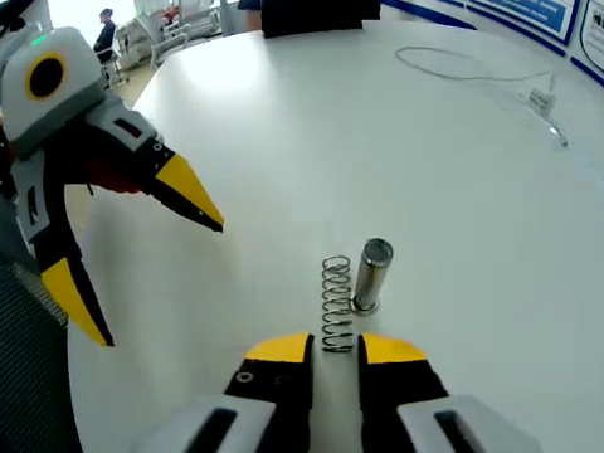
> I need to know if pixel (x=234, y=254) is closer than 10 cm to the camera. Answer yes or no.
No.
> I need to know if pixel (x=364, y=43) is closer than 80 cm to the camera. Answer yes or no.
Yes.
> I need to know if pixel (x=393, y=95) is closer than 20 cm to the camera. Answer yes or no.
No.
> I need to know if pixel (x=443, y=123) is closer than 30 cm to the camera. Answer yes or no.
Yes.
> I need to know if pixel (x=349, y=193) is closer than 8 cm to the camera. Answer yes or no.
No.
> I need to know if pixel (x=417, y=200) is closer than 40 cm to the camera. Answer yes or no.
Yes.
